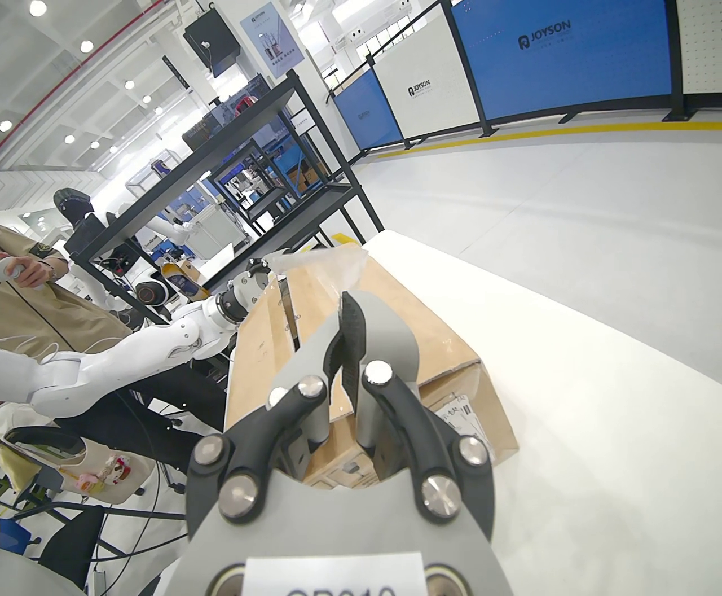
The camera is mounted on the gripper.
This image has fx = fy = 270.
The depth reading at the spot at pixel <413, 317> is 22.6 centimeters.
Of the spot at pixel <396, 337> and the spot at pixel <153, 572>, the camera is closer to the spot at pixel <396, 337>.
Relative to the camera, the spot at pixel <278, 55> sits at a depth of 274.3 centimeters.
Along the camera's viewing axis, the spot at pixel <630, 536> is 17.3 centimeters out.
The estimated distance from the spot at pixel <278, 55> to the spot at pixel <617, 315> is 369.2 centimeters.
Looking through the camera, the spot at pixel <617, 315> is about 84.1 centimeters away.
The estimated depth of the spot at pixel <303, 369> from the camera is 9.2 centimeters.
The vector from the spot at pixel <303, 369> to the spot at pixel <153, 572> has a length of 181.4 centimeters.
